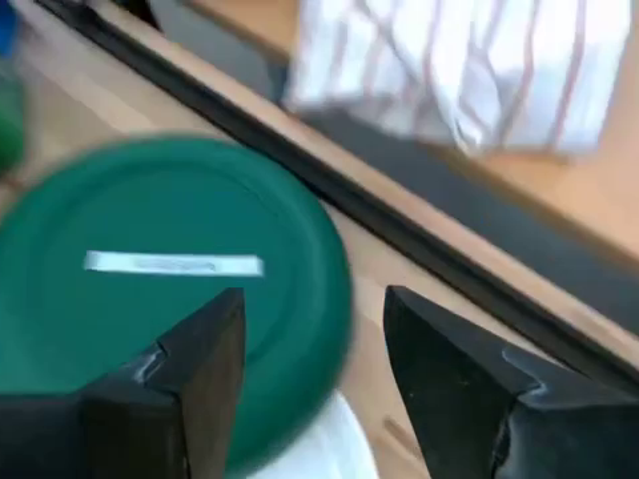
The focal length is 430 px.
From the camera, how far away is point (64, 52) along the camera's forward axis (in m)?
0.393

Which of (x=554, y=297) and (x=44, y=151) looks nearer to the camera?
(x=554, y=297)

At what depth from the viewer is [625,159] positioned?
348mm

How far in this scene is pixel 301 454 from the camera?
27.9cm

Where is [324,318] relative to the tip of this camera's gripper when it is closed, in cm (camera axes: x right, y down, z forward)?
(0.2, 2.7, 14.1)

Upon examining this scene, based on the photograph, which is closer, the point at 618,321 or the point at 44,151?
the point at 618,321

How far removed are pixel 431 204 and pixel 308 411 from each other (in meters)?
0.181

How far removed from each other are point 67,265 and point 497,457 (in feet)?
0.863

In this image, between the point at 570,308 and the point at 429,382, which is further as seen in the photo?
the point at 570,308

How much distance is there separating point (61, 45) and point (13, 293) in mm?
278

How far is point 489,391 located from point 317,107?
0.317 meters

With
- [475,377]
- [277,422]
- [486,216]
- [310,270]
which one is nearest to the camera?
[475,377]

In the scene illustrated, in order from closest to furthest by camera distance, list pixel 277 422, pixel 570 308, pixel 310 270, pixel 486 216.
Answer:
pixel 277 422, pixel 310 270, pixel 570 308, pixel 486 216

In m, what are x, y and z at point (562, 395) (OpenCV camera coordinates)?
(0.032, 0.021, 0.061)

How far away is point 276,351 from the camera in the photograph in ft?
0.787

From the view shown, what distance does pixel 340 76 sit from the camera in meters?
0.340

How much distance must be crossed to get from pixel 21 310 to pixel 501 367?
0.868ft

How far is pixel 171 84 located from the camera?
369 millimetres

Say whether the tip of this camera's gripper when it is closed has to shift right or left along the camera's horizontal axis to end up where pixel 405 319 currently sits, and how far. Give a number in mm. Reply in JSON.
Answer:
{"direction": "right", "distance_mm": 18}

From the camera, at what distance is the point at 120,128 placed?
1.195 ft

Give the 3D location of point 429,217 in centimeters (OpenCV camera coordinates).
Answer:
(8.0, -1.6, 32.7)

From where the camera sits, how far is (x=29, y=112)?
0.371 meters

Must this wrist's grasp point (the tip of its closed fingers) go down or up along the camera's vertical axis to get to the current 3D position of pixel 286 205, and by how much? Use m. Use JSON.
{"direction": "up", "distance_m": 0.040}

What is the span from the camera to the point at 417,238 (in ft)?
1.047

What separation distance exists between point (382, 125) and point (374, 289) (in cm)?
13.6

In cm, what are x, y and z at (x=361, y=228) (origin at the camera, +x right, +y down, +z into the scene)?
(3.0, -0.9, 33.0)

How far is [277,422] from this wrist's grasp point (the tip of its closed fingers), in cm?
14.3
